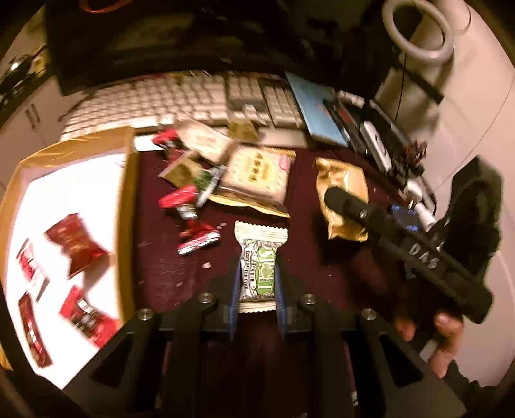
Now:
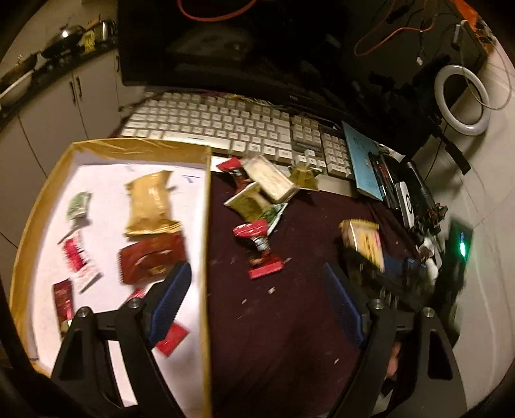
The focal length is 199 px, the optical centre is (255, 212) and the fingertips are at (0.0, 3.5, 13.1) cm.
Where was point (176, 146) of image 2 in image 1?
[101, 136]
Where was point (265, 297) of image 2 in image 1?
[198, 275]
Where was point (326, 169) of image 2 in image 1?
[271, 122]
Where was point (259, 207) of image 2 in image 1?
[190, 173]
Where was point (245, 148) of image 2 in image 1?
[174, 119]
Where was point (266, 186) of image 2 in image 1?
[203, 151]
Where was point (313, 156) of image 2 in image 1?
[252, 110]
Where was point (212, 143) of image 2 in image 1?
[139, 123]
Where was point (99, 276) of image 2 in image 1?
[47, 280]
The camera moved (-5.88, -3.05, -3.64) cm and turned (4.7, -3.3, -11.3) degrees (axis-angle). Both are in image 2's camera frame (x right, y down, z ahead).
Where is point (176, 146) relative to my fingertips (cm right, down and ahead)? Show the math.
Match in image 1: (101, 136)
Lens distortion: too large to triangulate
Depth ≈ 23.9 cm
Right of the camera ≈ -10.5 cm
Down from the camera ≈ -8.7 cm
From the fingertips = (right, down, depth) − fingertips = (-10.5, -8.7, 23.9) − (0.0, 3.5, 13.1) = (-10.5, -12.2, 10.8) cm
Would the fingertips close on that exact spot? no
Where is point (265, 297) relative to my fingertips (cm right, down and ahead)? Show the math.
Match in image 1: (198, 275)
Lens distortion: small
Without the rotation = (198, 275) rotated by (-4.7, 3.3, 11.3) degrees = (196, 281)
Disparity in x = 196 − 265 = -69 px
Pixels from centre = 196 − 255 = -59 px
Depth = (focal length × move right − pixels from centre × move ahead) ÷ disparity = (199 × (-5.88) − (-59) × (-3.64)) ÷ (-69) = (-1170.12 − 214.76) ÷ (-69) = -1384.88 ÷ (-69) = 20.1 cm
Right of the camera ≈ 1.0 cm
Down from the camera ≈ 9.2 cm
From the fingertips = (right, down, depth) − fingertips = (1.0, 9.2, 20.1) − (0.0, 3.5, 13.1) = (1.0, 5.7, 7.0) cm
Would the fingertips close on that exact spot? no
